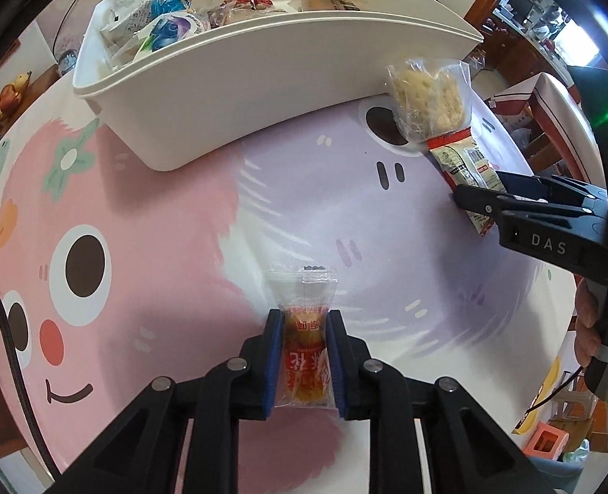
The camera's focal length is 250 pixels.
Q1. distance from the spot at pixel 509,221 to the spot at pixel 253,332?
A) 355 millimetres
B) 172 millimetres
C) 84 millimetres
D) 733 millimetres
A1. B

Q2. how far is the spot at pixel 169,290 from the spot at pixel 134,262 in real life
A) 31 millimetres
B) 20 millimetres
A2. A

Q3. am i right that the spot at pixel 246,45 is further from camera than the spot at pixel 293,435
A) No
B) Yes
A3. A

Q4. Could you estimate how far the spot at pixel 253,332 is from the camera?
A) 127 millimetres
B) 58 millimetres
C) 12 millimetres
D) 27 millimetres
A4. A

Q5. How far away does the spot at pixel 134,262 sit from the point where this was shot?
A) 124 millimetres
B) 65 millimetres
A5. A

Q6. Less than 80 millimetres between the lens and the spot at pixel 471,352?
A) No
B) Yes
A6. A

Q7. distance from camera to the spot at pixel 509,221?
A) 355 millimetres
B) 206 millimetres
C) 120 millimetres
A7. C

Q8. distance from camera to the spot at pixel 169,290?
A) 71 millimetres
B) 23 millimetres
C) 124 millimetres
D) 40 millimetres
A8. C

